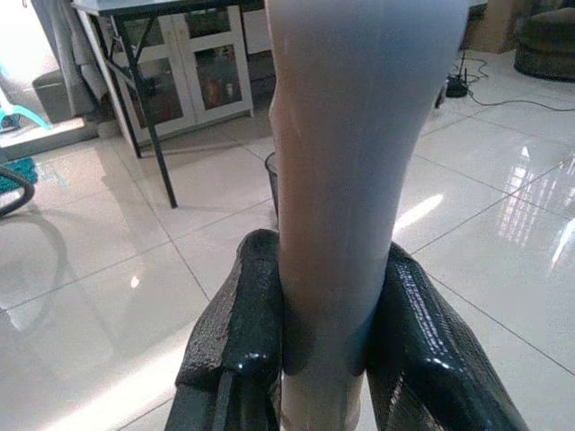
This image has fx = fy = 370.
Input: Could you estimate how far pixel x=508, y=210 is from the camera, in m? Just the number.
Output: 1.119
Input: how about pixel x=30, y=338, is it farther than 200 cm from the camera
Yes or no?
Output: No
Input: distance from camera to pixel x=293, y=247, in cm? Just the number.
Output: 6.1
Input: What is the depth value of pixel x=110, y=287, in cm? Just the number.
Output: 100.0
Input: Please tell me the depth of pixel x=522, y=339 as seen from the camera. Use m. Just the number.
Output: 0.777
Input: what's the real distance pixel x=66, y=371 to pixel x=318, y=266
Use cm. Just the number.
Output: 97.0
